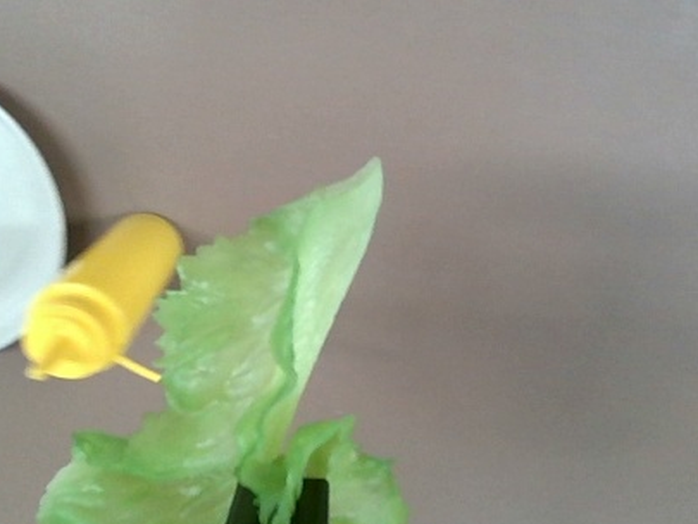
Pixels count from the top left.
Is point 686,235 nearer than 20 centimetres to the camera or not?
nope
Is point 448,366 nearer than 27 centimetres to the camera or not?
nope
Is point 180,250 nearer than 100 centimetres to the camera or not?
yep
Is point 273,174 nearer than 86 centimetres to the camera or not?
yep
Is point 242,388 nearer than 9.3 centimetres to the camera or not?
nope
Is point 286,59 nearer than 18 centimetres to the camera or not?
nope
